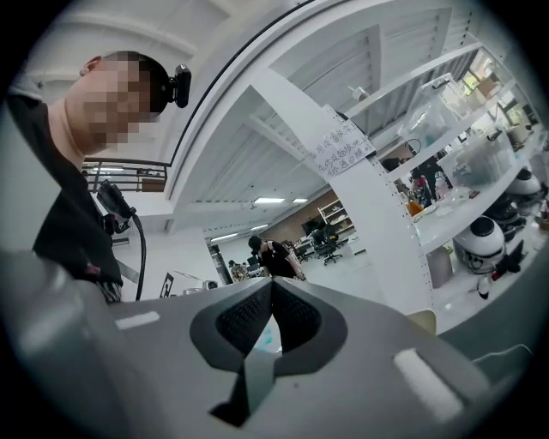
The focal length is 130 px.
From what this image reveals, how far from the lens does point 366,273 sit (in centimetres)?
245.4

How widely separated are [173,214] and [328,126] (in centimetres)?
284.7

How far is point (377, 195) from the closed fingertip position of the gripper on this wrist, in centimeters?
62.0

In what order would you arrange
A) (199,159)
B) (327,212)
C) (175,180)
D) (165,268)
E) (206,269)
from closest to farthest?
(199,159) < (175,180) < (165,268) < (206,269) < (327,212)

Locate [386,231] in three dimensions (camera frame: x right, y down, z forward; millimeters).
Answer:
(500, 63, 472)

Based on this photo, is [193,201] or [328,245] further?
[328,245]

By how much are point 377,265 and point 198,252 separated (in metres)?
4.04

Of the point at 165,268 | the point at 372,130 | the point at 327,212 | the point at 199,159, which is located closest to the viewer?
the point at 372,130

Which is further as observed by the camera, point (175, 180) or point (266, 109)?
point (175, 180)

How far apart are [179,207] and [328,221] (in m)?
4.60

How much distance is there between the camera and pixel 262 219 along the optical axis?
5.08 metres

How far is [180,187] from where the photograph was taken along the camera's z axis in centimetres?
175.5

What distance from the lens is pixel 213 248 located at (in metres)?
4.39

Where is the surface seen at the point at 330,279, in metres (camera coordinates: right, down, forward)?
(1.500, 1.684, 3.098)

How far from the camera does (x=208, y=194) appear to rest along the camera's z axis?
103.85 inches

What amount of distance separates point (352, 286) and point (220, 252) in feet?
13.89

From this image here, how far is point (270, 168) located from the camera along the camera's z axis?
2.82 metres

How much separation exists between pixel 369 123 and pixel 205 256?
434.9cm

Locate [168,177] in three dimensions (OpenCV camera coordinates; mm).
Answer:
(-1831, -691, 1826)

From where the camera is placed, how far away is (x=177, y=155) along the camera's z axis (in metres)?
1.48

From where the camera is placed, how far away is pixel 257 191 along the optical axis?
11.789 ft

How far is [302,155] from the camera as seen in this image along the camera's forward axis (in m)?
2.83

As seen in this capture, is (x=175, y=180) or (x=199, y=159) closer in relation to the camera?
(x=199, y=159)

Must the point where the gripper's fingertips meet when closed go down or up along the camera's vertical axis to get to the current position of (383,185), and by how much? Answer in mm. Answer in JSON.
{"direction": "up", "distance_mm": 192}

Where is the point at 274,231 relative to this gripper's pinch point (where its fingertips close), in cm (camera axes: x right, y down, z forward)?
(2.8, 55.7, 510.3)

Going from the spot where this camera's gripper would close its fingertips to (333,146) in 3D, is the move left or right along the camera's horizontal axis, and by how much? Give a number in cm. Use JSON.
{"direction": "right", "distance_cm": 30.3}

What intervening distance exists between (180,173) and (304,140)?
6.391 feet
